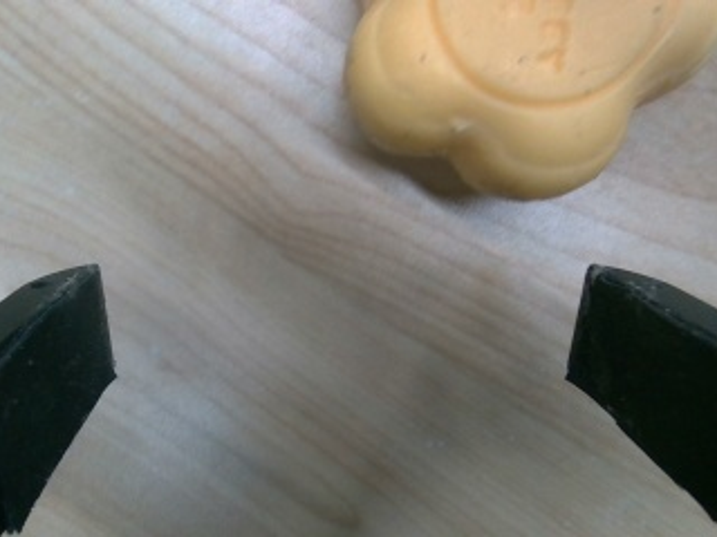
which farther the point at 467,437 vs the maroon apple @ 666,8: Not in this picture.
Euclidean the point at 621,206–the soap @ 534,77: 5 centimetres.
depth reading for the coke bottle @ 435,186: Coke bottle not visible.
